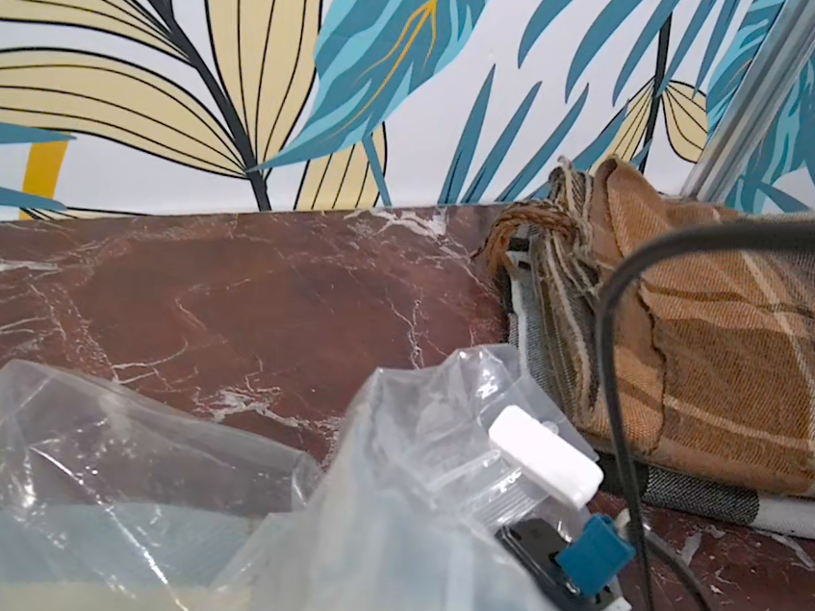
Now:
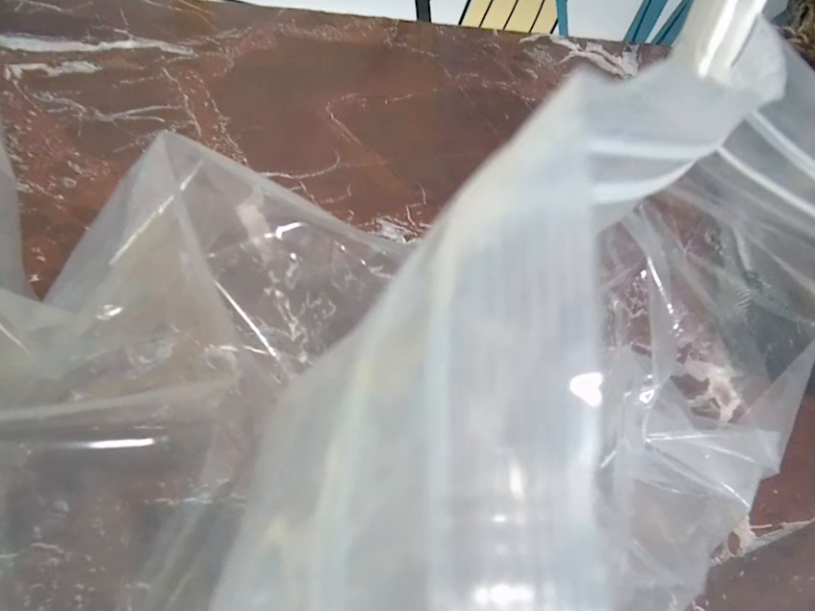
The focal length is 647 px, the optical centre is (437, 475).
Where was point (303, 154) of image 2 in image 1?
[155, 343]
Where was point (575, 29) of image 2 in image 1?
[394, 198]
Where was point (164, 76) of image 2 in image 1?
[31, 292]
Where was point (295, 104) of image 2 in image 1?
[148, 300]
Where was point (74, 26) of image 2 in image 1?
out of view
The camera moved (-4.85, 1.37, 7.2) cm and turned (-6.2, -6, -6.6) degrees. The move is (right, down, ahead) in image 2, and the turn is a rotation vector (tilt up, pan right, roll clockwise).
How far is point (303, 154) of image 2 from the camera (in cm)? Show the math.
Same point in image 1: (155, 343)
Lens distortion: small, but non-square pixels can throw off triangulation
Depth ~ 30.4 cm
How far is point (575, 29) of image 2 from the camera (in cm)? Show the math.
Same point in image 1: (394, 198)
Lens distortion: small, but non-square pixels can throw off triangulation
Depth ~ 46.7 cm
